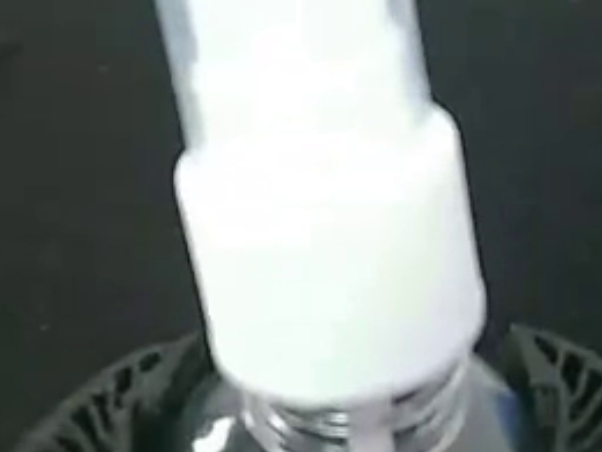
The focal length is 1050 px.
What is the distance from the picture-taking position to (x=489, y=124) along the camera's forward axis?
0.28m

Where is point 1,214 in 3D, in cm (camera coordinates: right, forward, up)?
(-7.0, 25.2, 0.3)

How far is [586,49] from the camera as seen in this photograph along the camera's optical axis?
0.30 metres

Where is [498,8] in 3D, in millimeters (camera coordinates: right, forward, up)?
(61, 317, 67)

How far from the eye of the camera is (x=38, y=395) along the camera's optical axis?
214 mm

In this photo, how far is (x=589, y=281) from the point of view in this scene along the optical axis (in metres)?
0.23

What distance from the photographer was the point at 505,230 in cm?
24.5

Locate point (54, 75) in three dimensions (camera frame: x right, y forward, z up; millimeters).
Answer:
(-67, 292, 41)

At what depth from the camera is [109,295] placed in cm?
23.3

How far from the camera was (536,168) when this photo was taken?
10.23 inches

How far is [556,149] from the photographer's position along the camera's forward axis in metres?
0.27

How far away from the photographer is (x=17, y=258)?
0.24m
